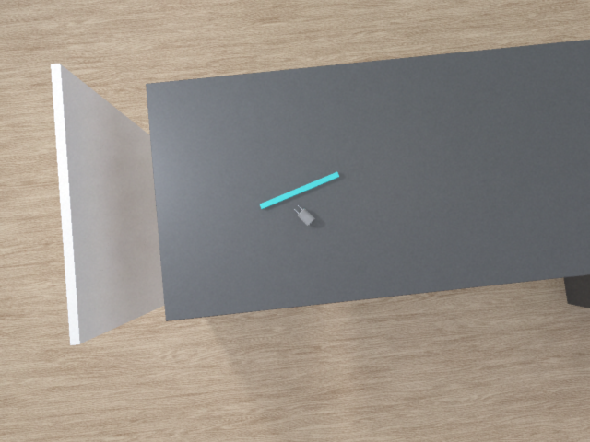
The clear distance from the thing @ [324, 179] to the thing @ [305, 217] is 0.027 m.
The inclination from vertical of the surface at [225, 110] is 90°.
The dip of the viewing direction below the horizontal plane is 86°.
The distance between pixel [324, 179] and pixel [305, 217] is 0.110 m.
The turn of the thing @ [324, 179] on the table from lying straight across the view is 23°.
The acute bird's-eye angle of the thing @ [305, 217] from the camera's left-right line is 44°.
